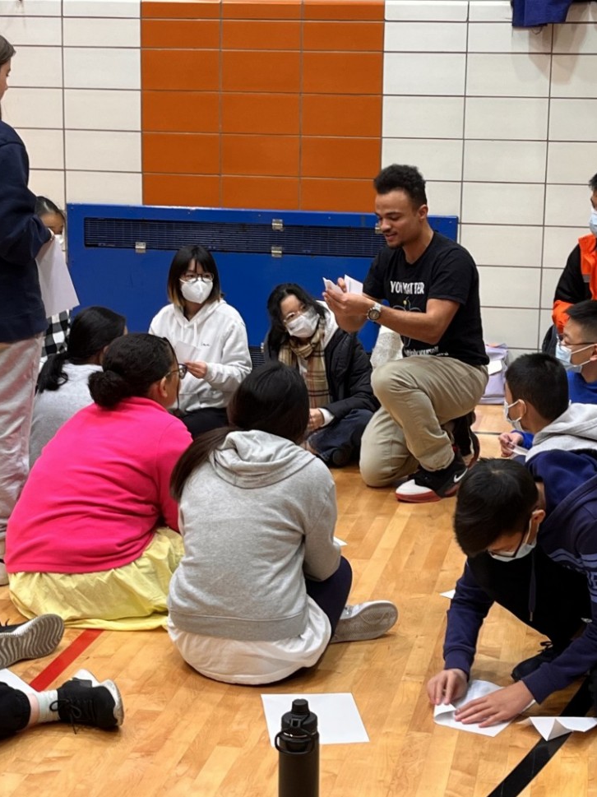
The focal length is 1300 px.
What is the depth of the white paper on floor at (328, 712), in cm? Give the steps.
Endpoints: (265, 720), (361, 718)
Physical span ~ 24.3 cm
Span in pixels = sqrt((361 - 265)**2 + (720 - 718)**2) = 96 px
Distance = focal length * physical span / span in pixels = 1300 * 24.3 / 96 = 329.1 cm
